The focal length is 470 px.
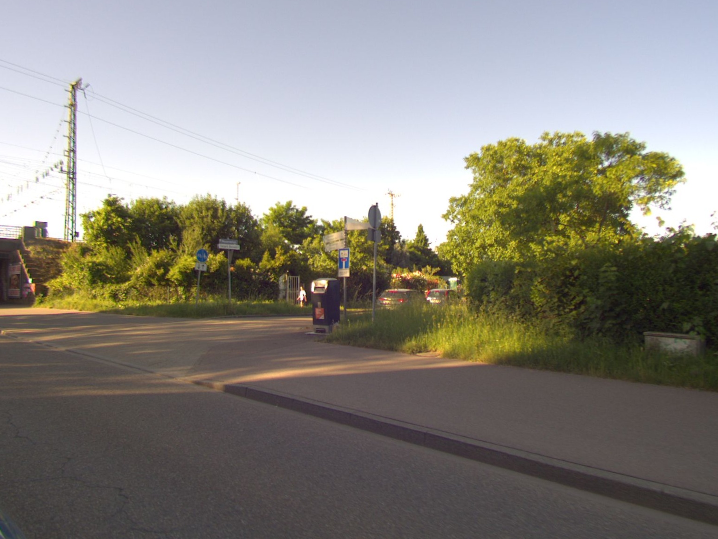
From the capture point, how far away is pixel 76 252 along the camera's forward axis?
133 ft

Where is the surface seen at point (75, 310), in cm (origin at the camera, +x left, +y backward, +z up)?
(1791, -2900, -250)

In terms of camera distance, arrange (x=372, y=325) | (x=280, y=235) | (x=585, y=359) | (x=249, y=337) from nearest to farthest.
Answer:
(x=585, y=359), (x=372, y=325), (x=249, y=337), (x=280, y=235)

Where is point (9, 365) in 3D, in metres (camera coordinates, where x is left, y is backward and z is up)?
(7.31, -9.57, -1.94)

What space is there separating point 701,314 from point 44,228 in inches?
2023

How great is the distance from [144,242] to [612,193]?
4176 cm

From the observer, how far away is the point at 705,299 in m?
7.38

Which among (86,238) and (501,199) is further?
(86,238)

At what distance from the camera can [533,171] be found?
36.3m

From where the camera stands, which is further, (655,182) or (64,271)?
(64,271)

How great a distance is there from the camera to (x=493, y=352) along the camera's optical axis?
348 inches

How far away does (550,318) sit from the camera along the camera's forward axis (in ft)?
33.7

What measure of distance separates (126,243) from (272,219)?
19.4 m

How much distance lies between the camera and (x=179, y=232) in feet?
142

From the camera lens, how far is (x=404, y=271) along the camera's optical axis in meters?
67.3

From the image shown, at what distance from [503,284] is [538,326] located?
92.1 inches

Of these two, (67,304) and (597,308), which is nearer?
(597,308)

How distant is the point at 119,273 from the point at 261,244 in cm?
1358

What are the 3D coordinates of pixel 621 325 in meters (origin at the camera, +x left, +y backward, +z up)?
(-4.57, -8.19, -0.95)

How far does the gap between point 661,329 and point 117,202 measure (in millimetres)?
42991

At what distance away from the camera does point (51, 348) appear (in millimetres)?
12623

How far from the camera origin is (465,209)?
38.5 meters

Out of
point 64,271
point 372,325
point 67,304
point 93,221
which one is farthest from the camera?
point 93,221
